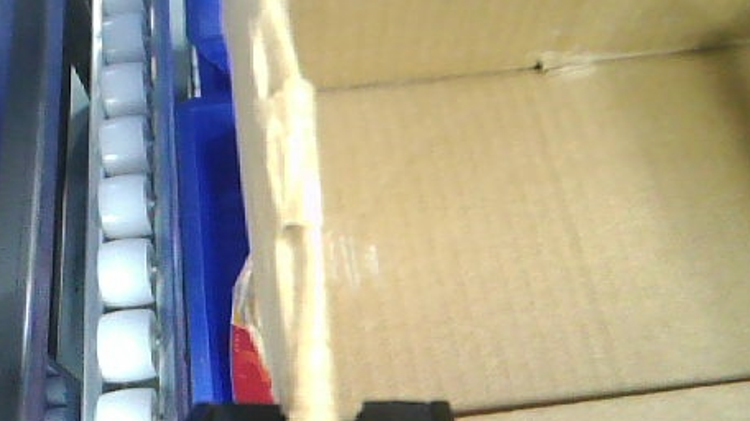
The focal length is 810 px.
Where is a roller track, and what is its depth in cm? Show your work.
Position in the image: (124, 229)
Edge pixels: (89, 197), (172, 199)
Span in the image = √((172 - 89)² + (199 - 197)²) = 83 px
Actual span ≈ 4.0 cm
Depth = focal length · actual span / span in the image = 810 · 4.0 / 83 = 39.0 cm
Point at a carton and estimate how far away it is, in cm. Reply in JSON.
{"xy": [573, 244], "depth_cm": 32.6}
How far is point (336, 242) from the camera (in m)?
0.330
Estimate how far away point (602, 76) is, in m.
0.362
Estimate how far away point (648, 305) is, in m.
0.314
